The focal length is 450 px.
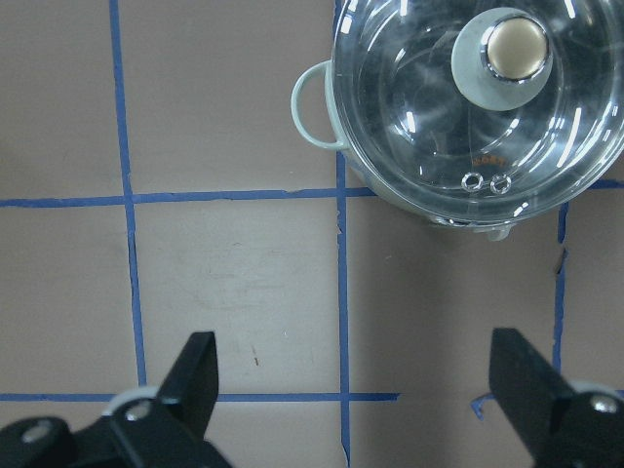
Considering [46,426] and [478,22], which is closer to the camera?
[46,426]

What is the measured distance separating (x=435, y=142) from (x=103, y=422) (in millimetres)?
321

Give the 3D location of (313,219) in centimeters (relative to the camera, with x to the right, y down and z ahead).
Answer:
(-0.1, -1.8, 50.0)

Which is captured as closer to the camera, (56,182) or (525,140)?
(525,140)

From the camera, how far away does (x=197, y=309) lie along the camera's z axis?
1.674ft

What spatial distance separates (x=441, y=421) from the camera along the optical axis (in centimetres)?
50.4

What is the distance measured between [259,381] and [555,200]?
353mm

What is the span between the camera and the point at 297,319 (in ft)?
1.661

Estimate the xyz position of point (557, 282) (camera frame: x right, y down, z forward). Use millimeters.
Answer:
(265, 51, 493)

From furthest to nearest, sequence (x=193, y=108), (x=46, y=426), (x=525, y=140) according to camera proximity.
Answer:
(x=193, y=108), (x=525, y=140), (x=46, y=426)

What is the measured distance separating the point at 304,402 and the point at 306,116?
0.318 metres

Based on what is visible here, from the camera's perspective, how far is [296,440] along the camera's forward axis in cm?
51.3

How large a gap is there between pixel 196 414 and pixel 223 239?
400mm

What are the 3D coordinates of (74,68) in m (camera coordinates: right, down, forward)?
(-0.264, -0.184, 0.496)

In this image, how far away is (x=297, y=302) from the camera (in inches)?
19.90

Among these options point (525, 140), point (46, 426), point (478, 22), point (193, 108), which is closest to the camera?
point (46, 426)

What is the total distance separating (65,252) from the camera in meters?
0.513

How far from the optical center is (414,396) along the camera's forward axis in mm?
504

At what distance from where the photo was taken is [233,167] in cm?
49.9

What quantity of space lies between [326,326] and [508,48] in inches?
13.08

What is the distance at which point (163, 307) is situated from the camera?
0.512 metres

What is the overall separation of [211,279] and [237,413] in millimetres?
156

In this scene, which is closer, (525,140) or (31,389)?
(525,140)
